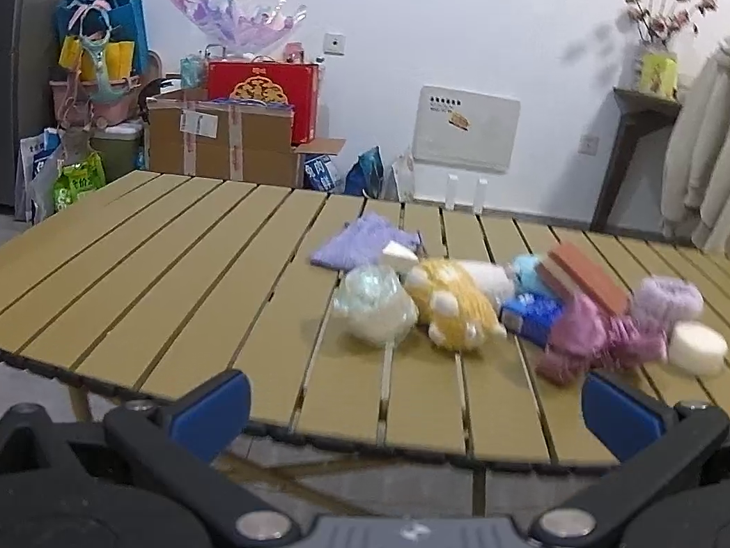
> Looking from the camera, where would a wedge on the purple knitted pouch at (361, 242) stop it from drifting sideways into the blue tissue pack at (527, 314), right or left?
Right
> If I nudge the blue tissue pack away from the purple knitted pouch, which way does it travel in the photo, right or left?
Right
